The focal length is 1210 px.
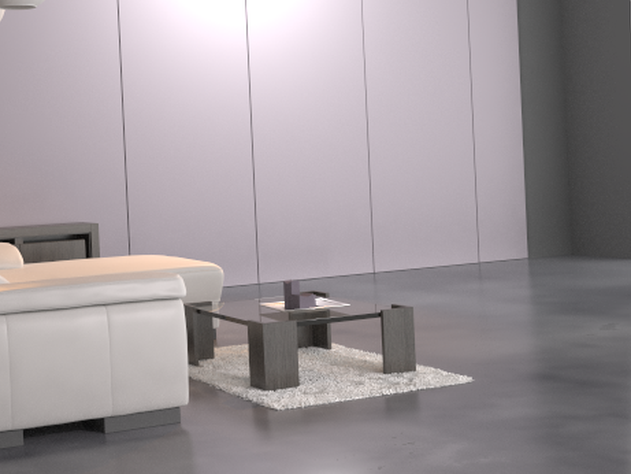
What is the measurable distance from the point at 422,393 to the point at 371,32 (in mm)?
5266

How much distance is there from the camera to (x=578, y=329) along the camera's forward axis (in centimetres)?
619

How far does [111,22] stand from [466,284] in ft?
10.2

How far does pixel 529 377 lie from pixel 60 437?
1.90 metres

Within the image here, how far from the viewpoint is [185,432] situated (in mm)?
4224

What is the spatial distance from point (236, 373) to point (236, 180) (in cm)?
384

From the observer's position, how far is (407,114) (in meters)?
9.67

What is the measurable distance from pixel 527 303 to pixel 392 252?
245 cm

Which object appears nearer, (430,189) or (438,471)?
(438,471)

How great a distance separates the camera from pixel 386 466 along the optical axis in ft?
12.0

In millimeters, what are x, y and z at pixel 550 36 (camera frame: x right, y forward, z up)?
(2014, 10330, 1717)

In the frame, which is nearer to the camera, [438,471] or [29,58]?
[438,471]

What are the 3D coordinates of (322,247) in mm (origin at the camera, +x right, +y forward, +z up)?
(52, 9367, -76)

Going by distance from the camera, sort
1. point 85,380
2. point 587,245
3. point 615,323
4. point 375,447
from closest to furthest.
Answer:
point 375,447 < point 85,380 < point 615,323 < point 587,245

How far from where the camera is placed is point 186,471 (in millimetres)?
3684

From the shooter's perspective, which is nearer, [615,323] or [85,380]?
[85,380]

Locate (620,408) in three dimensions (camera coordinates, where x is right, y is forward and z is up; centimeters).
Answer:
(107, 430, -60)

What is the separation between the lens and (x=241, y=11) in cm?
897

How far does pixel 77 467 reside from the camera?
12.4 ft

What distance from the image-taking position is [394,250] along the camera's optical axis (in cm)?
967

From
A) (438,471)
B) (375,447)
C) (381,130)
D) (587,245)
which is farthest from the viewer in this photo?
(587,245)

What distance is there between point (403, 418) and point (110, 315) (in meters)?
1.08

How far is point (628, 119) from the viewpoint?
973 cm
